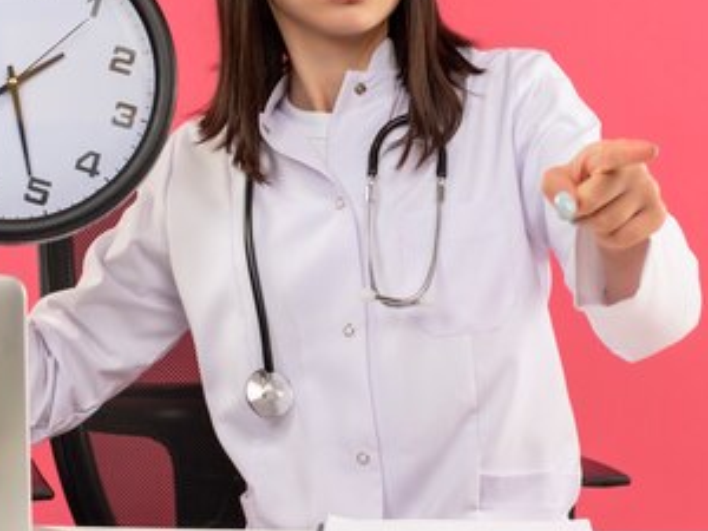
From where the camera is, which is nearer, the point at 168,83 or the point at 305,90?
the point at 168,83

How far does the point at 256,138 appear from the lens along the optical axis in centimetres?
230

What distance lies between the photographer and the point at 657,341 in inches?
78.2

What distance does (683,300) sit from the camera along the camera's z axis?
6.48 ft

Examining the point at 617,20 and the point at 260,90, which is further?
the point at 617,20

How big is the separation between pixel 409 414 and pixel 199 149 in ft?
1.42

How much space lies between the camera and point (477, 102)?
7.48 ft

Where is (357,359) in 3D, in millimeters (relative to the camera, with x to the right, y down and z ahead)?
(4, 112, 2207)

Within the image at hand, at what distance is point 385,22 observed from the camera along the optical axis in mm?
2321

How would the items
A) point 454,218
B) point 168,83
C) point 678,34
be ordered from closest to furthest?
point 168,83 → point 454,218 → point 678,34

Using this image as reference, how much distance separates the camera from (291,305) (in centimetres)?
224

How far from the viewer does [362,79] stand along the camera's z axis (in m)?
2.27

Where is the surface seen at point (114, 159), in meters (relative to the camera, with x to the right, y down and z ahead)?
(-0.24, -0.11, 1.88)

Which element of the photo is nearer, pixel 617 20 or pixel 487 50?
pixel 487 50

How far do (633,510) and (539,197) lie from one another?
1.41 m

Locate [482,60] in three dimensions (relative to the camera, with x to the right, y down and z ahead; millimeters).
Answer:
(163, -261, 2337)

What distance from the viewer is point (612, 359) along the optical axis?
11.3ft

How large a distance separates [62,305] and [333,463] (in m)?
0.38

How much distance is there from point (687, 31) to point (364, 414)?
4.82 feet

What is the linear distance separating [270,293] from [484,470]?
33cm

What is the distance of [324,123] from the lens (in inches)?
89.8

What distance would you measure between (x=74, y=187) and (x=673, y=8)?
1798 mm

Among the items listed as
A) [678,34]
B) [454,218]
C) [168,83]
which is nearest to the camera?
[168,83]
